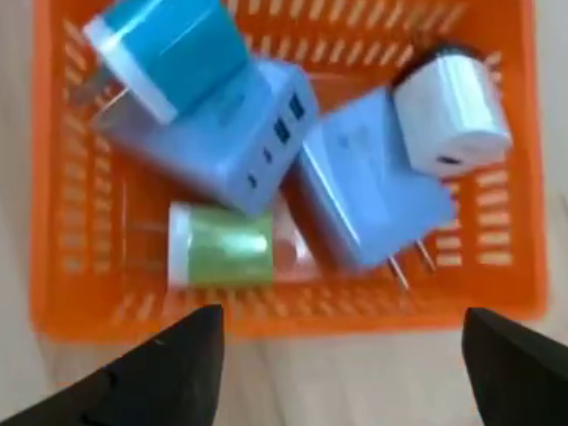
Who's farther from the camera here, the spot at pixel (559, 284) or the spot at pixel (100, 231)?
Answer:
the spot at pixel (559, 284)
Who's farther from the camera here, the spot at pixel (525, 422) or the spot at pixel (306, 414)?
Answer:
the spot at pixel (306, 414)
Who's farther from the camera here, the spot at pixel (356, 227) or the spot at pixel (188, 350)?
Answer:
the spot at pixel (356, 227)
